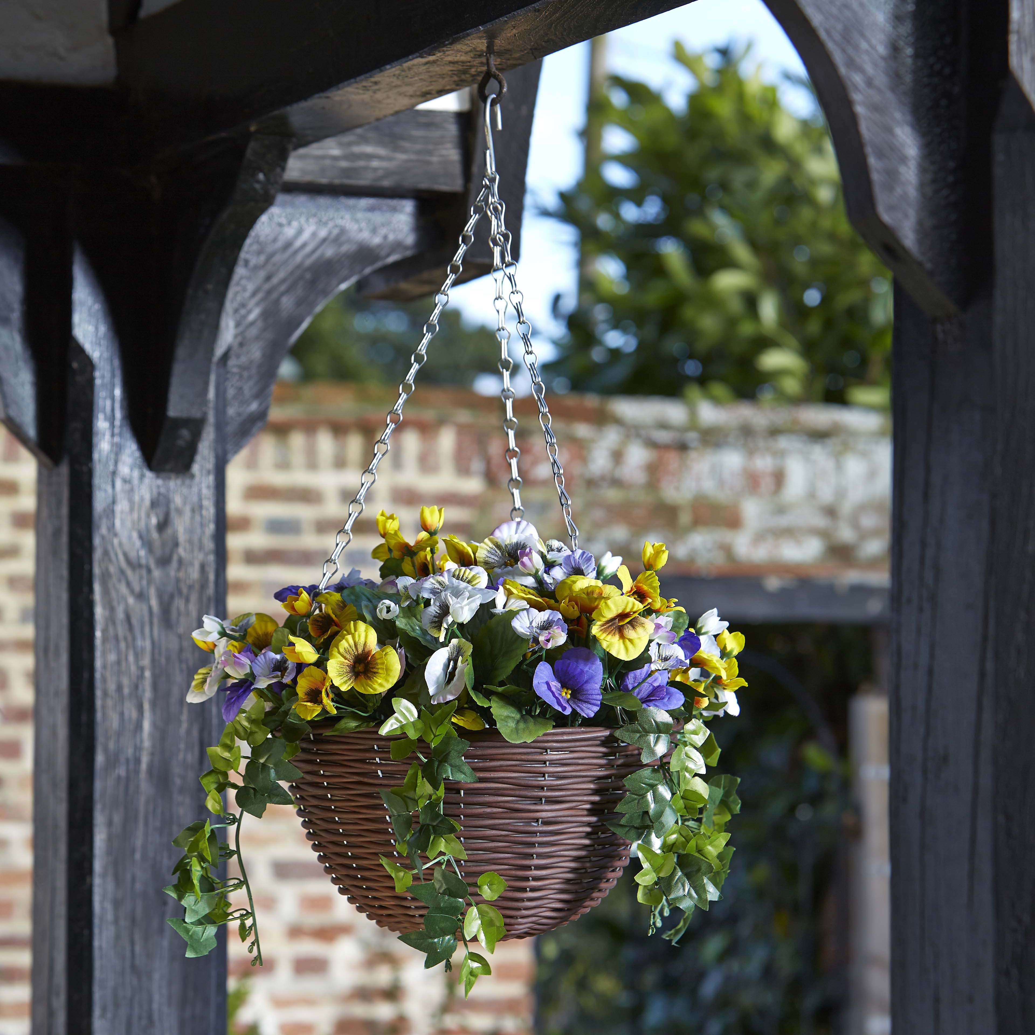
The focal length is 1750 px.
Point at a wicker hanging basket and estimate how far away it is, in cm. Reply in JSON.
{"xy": [495, 818], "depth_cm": 142.7}
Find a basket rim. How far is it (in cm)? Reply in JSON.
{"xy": [479, 735], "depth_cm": 142.4}
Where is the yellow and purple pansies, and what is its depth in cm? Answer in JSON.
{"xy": [449, 639], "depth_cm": 143.3}
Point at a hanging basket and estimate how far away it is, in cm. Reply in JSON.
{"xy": [470, 715], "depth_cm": 141.1}
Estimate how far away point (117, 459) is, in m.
2.027
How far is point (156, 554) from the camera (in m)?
2.046
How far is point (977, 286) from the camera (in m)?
1.592
